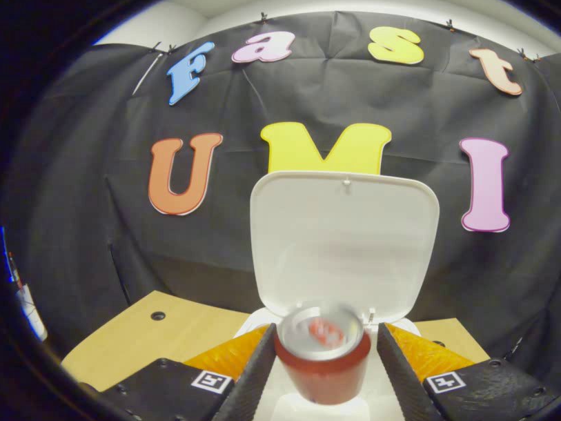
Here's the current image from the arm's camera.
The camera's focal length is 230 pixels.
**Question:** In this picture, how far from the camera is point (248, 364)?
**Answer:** 8.3 cm

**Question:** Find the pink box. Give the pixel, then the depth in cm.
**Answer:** not found

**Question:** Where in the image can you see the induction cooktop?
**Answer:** not in frame

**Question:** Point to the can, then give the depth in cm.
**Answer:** (322, 365), 9.2 cm

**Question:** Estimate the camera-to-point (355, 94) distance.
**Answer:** 52.2 cm

